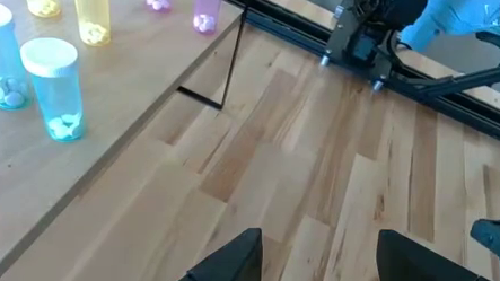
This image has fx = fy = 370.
tool tip to the cap @ (49, 55) along axis:
11 cm
in-hand camera vertical offset from the gripper axis to the pink bottle @ (202, 22):
8 cm up
the cap @ (49, 55) sideways correction:
14 cm left
finger-to-yellow bottle @ (91, 3) gap:
28 cm
the pink bottle @ (202, 22) forward separation from the jaw tips along the approach axis:
28 cm
up/down move to align with the cap @ (49, 55) (tool frame):
5 cm up
